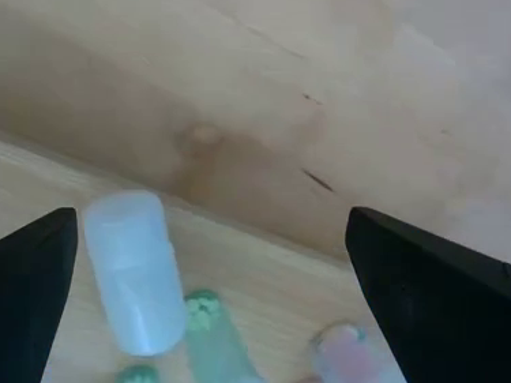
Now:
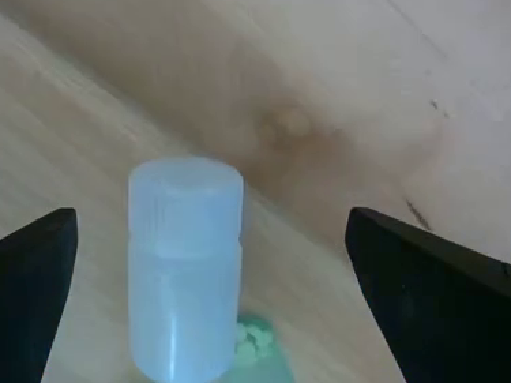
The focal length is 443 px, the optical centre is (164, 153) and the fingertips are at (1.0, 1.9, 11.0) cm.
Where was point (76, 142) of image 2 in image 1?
[37, 200]
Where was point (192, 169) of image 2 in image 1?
[124, 202]
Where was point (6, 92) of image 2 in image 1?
out of view
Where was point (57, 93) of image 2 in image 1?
[15, 169]
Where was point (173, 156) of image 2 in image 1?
[109, 193]
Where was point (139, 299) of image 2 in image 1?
[110, 302]
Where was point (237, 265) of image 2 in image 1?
[173, 262]
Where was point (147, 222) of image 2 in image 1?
[102, 249]
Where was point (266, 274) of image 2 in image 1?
[202, 257]
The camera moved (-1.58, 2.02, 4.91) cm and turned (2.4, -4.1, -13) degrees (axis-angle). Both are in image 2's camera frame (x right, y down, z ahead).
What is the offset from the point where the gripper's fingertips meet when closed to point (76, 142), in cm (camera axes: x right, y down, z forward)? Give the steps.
Same point in image 1: (37, 200)
Lens distortion: small
Corrected for the turn = (37, 200) rotated by (-2.4, 4.1, 13) degrees = (61, 192)
Shift in y = 192 - 142 = 50 px
Pixels from centre = 192 - 153 = 39 px
Depth = (focal length × move down - pixels from centre × move ahead) / shift = (443 × 2.02 - 39 × 4.91) / 50 = (894.86 - 191.49) / 50 = 703.37 / 50 = 14.1 cm
Right of the camera = (x - centre x) × depth / focal length = (76 - 164) × 14.1 / 443 = -2.8 cm
Down from the camera = (y - centre y) × depth / focal length = (142 - 153) × 14.1 / 443 = -0.4 cm
From the fingertips = (right, down, depth) - fingertips = (-2.8, -0.4, 14.1) - (1.0, 1.9, 11.0) = (-3.8, -2.3, 3.1) cm
Between the fingers? no
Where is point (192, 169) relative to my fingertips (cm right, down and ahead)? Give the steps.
Same point in image 1: (124, 202)
Lens distortion: small
Corrected for the turn = (124, 202) rotated by (-2.4, 4.1, 13) degrees = (143, 214)
Shift in x = 143 - 192 = -49 px
Pixels from centre = 143 - 164 = -21 px
Depth = (focal length × move right - pixels from centre × move ahead) / shift = (443 × (-1.58) - (-21) × 4.91) / (-49) = (-699.94 - (-103.11)) / (-49) = -596.83 / (-49) = 12.2 cm
Right of the camera = (x - centre x) × depth / focal length = (192 - 164) × 12.2 / 443 = 0.8 cm
Down from the camera = (y - centre y) × depth / focal length = (169 - 153) × 12.2 / 443 = 0.4 cm
From the fingertips = (right, down, depth) - fingertips = (0.8, 0.4, 12.2) - (1.0, 1.9, 11.0) = (-0.2, -1.5, 1.2) cm
Between the fingers? no
